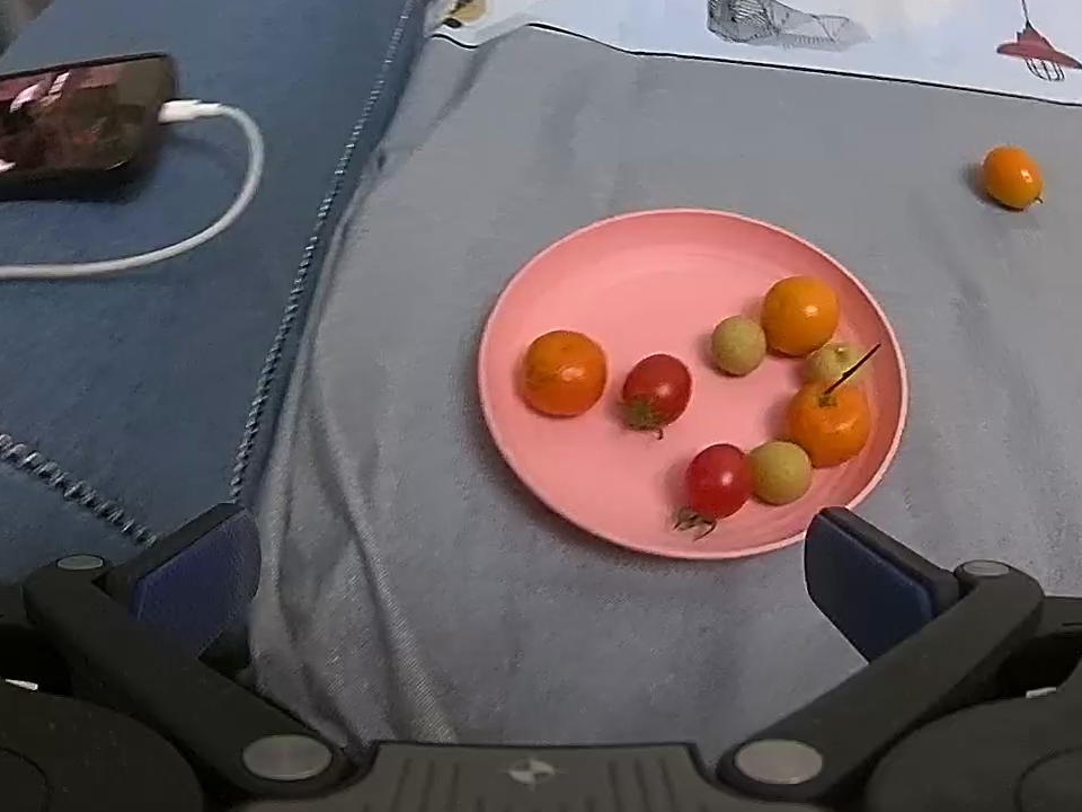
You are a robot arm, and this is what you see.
Query: Looking at a transparency of this image from its reverse side, is the smaller yellowish fruit at (x=738, y=343) to the left or right?
Result: left
Query: Placing ten identical items end to end, which would make the shorter row: ten of the red tomato at (x=657, y=389) or the pink plate at (x=645, y=282)?
Result: the red tomato
Query: After a pan to centre the smaller yellowish fruit at (x=738, y=343) that stops halfway, on which side of centre does the smaller yellowish fruit at (x=738, y=343) remain, right or left?
Result: right
